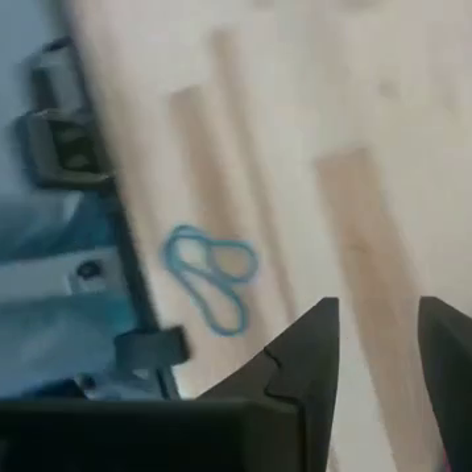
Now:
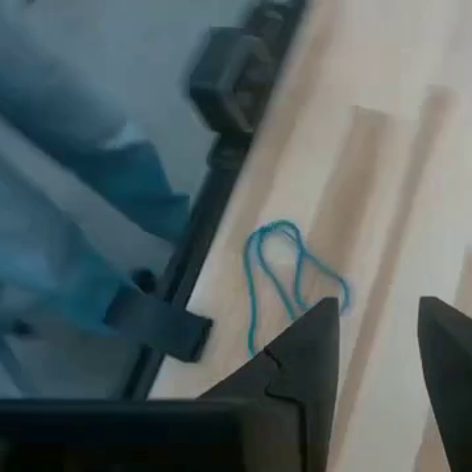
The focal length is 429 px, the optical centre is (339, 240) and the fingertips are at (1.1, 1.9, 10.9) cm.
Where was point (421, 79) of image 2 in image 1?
[199, 32]
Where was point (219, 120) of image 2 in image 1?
[74, 189]
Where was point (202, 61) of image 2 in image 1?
[20, 160]
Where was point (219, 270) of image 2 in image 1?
[163, 290]
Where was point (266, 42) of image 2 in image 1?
[60, 100]
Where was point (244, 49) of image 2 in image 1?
[42, 124]
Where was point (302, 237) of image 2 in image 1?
[197, 230]
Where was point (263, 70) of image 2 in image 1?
[74, 127]
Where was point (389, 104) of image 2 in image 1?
[190, 74]
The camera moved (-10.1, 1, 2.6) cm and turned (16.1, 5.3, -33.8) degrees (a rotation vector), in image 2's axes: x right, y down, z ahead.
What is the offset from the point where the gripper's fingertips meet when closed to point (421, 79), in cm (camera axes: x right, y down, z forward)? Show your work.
Same point in image 1: (199, 32)
Lens distortion: small
With the camera's turn undone = (199, 32) rotated by (-16.1, -5.3, 33.8) degrees = (270, 109)
Parallax in x = 270 - 421 = -151 px
Pixels from centre = 270 - 339 = -69 px
Depth = (focal length * move right - pixels from centre * move ahead) / parallax = (429 * (-10.1) - (-69) * 2.6) / (-151) = (-4332.9 - (-179.4)) / (-151) = -4153.5 / (-151) = 27.5 cm
Right of the camera = (x - centre x) * depth / focal length = (421 - 339) * 27.5 / 429 = 5.3 cm
Down from the camera = (y - centre y) * depth / focal length = (79 - 240) * 27.5 / 429 = -10.3 cm
Offset = (right, down, depth) - fingertips = (5.3, -10.3, 27.5) - (1.1, 1.9, 10.9) = (4.2, -12.2, 16.6) cm
Would the fingertips close on that exact spot? no
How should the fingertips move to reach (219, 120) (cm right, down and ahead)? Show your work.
Same point in image 1: (74, 189)
Lens distortion: small
With the camera's turn undone = (74, 189) rotated by (-16.1, -5.3, 33.8) degrees = (73, 151)
Parallax in x = 73 - 219 = -146 px
Pixels from centre = 73 - 339 = -266 px
Depth = (focal length * move right - pixels from centre * move ahead) / parallax = (429 * (-10.1) - (-266) * 2.6) / (-146) = (-4332.9 - (-691.6)) / (-146) = -3641.3 / (-146) = 24.9 cm
Right of the camera = (x - centre x) * depth / focal length = (219 - 339) * 24.9 / 429 = -7.0 cm
Down from the camera = (y - centre y) * depth / focal length = (120 - 240) * 24.9 / 429 = -7.0 cm
Offset = (right, down, depth) - fingertips = (-7.0, -7.0, 24.9) - (1.1, 1.9, 10.9) = (-8.1, -8.9, 14.0) cm
Would the fingertips close on that exact spot? no
